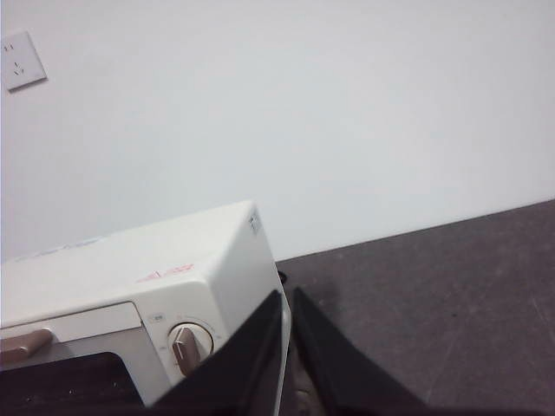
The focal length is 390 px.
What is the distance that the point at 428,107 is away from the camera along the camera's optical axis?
2.216ft

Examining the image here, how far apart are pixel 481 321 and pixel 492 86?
1.322 feet

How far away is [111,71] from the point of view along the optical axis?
2.305ft

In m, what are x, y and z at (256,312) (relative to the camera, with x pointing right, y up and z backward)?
(-0.007, -0.028, -0.103)

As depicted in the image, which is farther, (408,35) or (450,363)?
(408,35)

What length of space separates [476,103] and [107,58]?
646mm

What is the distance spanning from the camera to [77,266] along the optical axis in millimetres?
415

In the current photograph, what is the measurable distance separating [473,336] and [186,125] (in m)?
0.57

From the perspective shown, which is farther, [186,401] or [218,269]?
[218,269]

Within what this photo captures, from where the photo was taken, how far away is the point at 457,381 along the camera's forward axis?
394mm

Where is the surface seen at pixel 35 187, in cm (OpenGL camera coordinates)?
(-49.7, 3.8, -78.6)

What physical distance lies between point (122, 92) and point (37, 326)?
0.51 meters

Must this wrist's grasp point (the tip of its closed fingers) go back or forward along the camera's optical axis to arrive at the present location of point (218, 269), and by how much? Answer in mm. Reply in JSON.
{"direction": "forward", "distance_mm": 193}

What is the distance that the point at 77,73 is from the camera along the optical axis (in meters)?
0.71

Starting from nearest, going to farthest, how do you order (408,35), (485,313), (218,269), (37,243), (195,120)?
(218,269)
(485,313)
(408,35)
(195,120)
(37,243)

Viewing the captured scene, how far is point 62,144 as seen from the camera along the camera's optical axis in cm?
75.3

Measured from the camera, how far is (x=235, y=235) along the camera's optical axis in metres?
0.38

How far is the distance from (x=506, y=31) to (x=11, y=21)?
844mm

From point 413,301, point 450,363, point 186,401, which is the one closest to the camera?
point 186,401

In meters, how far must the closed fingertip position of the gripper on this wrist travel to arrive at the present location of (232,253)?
0.23

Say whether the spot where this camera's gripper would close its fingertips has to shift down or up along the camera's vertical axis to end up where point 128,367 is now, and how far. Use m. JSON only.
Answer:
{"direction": "down", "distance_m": 0.105}

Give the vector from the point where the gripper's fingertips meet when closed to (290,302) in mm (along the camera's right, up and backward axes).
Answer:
(8, -125, -505)

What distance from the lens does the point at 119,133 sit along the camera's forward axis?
73.6cm

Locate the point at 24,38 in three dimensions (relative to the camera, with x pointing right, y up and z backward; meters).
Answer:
(-0.455, 0.295, -0.683)

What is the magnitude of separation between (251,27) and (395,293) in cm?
48.9

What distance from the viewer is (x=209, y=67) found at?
26.99 inches

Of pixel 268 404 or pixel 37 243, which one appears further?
pixel 37 243
